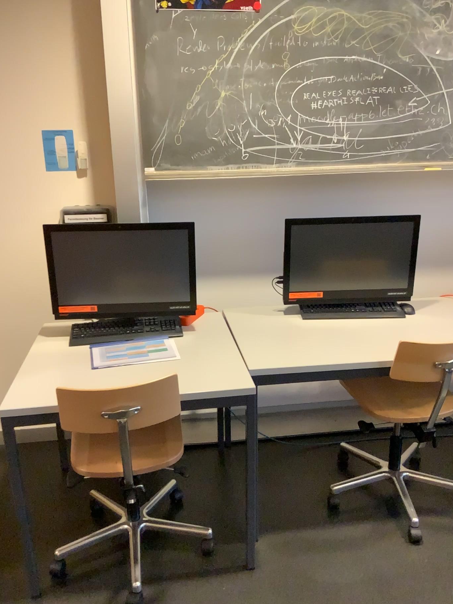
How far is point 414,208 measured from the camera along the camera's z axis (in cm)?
271

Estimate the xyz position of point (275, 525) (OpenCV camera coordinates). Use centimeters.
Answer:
(20, 90, 215)

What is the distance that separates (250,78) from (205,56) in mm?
204

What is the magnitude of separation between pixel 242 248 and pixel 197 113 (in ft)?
2.35

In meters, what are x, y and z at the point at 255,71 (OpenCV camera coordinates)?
(0.12, -0.95, 2.19)

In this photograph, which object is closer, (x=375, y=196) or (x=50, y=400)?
(x=50, y=400)

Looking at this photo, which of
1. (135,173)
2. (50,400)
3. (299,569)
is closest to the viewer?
(50,400)

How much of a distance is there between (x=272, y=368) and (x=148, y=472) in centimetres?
65

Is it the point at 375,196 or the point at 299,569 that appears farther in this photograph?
the point at 375,196

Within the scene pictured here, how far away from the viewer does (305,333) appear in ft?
7.12

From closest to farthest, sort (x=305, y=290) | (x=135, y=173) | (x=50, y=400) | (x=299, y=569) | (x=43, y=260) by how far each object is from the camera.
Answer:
(x=50, y=400)
(x=299, y=569)
(x=135, y=173)
(x=305, y=290)
(x=43, y=260)

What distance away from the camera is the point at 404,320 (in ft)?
7.56

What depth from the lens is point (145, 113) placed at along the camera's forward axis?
2.19m

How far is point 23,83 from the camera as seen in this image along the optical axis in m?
2.30

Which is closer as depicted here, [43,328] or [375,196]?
[43,328]

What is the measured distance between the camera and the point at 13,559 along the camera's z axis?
2.01 metres

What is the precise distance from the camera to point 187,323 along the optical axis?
2.26 metres

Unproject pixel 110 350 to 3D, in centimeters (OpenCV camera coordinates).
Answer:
(-44, 19, 202)

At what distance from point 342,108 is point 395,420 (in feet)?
4.31

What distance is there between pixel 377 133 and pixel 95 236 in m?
1.30

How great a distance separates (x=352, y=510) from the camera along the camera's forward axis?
86.5 inches

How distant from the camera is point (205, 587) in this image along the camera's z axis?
1.86 metres

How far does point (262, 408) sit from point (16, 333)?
131cm
